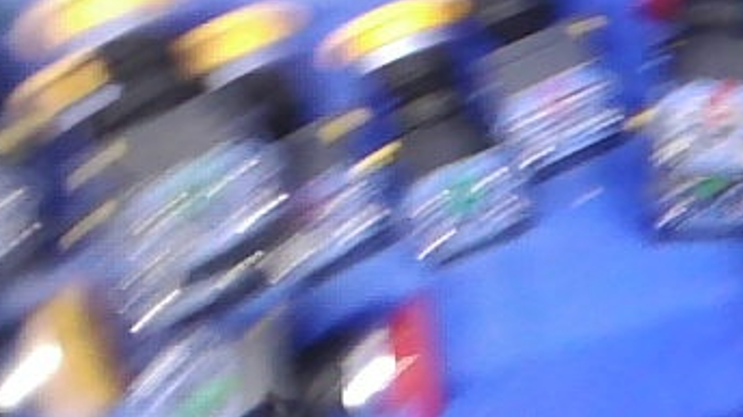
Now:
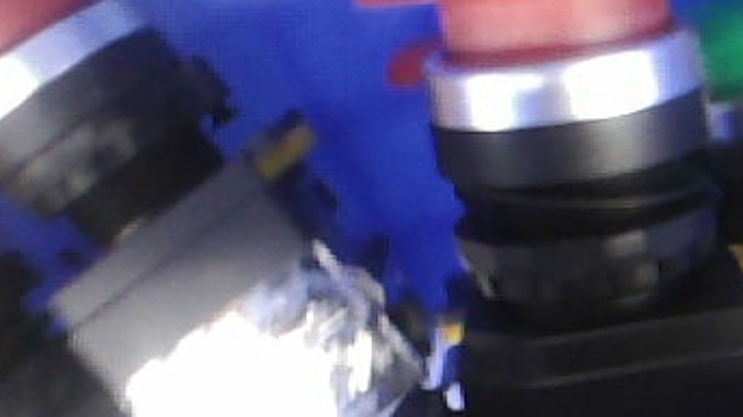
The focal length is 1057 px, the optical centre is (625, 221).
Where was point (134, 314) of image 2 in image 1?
[507, 73]
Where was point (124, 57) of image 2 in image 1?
out of view
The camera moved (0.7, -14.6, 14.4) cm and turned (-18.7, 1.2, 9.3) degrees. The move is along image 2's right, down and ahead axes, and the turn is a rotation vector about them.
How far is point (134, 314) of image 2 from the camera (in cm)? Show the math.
In image 1: (507, 73)
Lens distortion: small
Without the rotation = (507, 73) rotated by (18.7, -1.2, -9.3) degrees = (416, -283)
Shift in y = -283 − 314 = -597 px
Pixels from centre = -283 − 221 = -504 px
Depth = (focal length × move down − pixels from centre × move ahead) / shift = (1057 × (-14.6) − (-504) × 14.4) / (-597) = (-15432.2 − (-7257.6)) / (-597) = -8174.6 / (-597) = 13.7 cm
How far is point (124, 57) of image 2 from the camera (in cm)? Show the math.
In image 1: out of view, so can't triangulate
Estimated depth ≈ 13.4 cm
